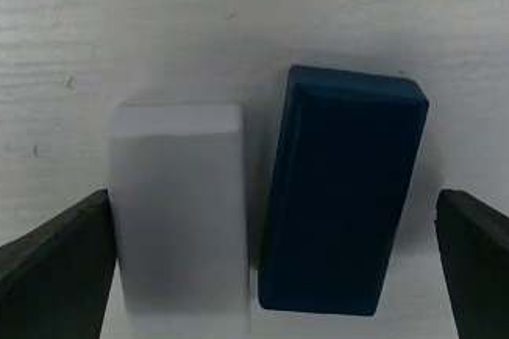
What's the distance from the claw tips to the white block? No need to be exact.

~3 centimeters.

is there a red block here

Nope.

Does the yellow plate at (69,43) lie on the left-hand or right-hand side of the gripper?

Yellow plate not found.

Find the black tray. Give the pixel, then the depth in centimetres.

Not visible.

